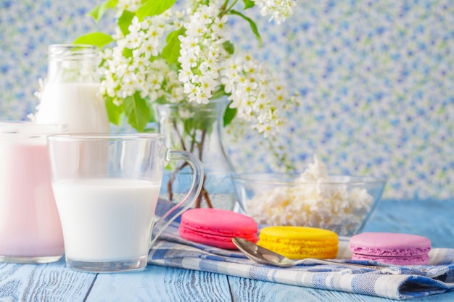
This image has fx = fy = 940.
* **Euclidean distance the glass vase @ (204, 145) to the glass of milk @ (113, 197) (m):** 0.197
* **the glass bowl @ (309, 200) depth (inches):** 32.7
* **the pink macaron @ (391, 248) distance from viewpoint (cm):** 71.6
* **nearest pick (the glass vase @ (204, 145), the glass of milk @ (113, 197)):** glass of milk
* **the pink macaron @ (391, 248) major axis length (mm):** 61
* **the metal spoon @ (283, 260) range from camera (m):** 0.700
